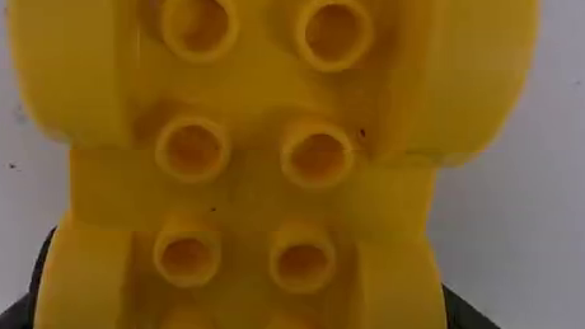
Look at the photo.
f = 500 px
(1) Relative to the gripper's current aim, how far over and up or down is the hollow studs at pixel (201, 23)?
Solution: About 0.2 inches left and 2.2 inches up.
